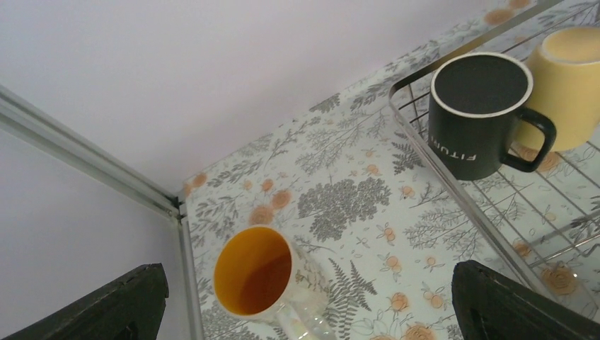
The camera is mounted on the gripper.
Prompt: With pixel rows counted downward from the top edge, which has the smaller row number, the handle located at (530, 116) or the cup?
Response: The cup.

Prompt: If an object at the centre and the cup were listed from right to left, would the cup be listed before or after the centre object?
Response: Before.

Prompt: Imagine wiping the image blank with a sideways stroke beginning at the left border. Does the mug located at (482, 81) vanish ahead of the centre point?
Response: No.

Prompt: Would the handle be on the right or left hand side of a person looking over the camera's shoulder?
Response: Right.

